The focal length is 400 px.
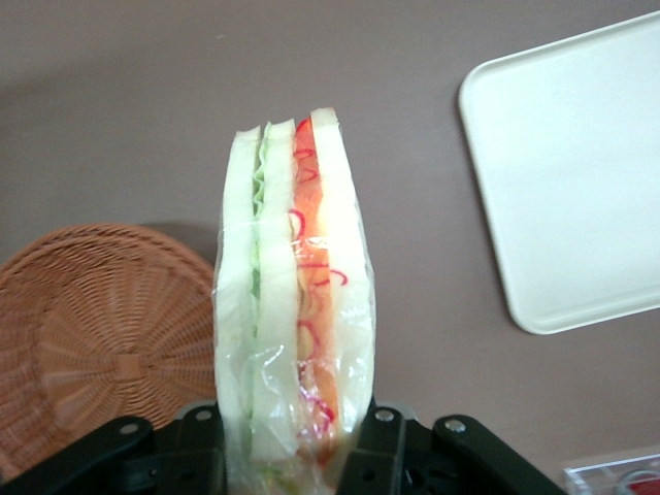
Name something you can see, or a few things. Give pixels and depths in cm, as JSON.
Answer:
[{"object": "sandwich", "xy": [294, 298], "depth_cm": 12.0}, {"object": "basket", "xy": [97, 340], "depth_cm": 40.4}]

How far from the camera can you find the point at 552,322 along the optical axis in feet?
1.28

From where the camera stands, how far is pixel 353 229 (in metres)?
0.13

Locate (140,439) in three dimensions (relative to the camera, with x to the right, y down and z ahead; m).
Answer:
(-0.051, 0.050, 0.106)

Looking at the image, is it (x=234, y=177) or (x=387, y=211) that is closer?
(x=234, y=177)

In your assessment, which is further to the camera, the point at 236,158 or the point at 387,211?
the point at 387,211

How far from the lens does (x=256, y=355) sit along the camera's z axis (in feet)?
0.37

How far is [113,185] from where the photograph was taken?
0.41 m

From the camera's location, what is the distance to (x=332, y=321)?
0.12 m

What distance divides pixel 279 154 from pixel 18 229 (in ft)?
1.34

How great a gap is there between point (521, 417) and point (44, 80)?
594 mm

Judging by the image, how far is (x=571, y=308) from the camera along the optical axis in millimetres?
389

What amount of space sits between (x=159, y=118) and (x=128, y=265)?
0.15 meters

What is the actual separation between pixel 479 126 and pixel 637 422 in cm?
33.2

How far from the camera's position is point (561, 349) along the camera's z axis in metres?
0.40

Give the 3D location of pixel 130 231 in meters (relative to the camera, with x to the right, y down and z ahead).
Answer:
(-0.179, -0.019, 0.352)

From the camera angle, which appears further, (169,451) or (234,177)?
(234,177)

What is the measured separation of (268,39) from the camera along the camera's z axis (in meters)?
0.39
